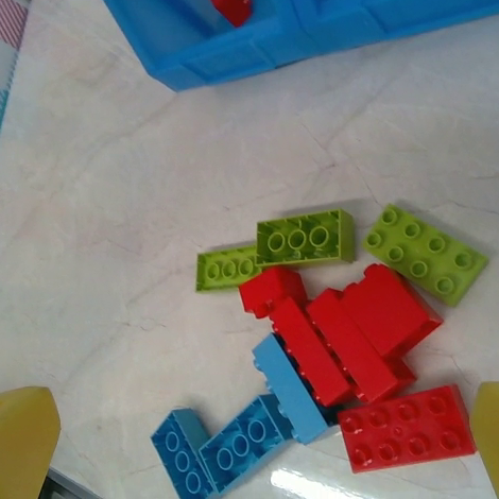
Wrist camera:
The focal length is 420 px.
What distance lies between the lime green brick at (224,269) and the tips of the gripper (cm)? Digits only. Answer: 22.3
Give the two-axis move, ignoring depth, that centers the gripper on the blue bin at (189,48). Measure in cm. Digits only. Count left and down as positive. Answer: [5.5, -7.0]
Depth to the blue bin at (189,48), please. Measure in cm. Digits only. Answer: 32.3
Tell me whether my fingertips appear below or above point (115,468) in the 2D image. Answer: above
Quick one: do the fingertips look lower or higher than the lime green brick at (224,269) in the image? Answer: lower
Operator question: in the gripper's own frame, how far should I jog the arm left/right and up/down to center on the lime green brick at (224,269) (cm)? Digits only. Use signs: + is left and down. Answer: [2.6, 8.0]
